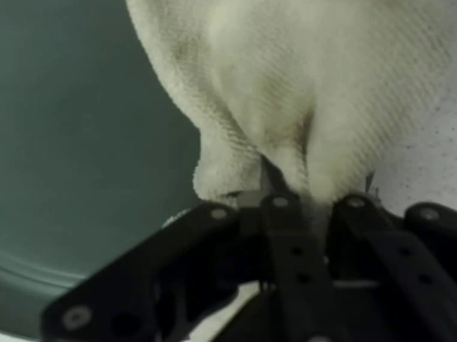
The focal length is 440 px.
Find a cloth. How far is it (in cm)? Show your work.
Location: (287, 9)
Edge pixels: (148, 57), (451, 57)
Size in pixels = 451 - 148 = 303 px
Physical size ≈ 10.1 cm
Distance from the camera = focal length × physical size / size in pixels = 440 × 10.1 / 303 = 14.7 cm
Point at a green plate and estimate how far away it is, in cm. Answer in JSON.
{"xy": [10, 140], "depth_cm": 21.5}
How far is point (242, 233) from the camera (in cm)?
12.1
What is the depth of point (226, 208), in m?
0.122
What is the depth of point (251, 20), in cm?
15.6
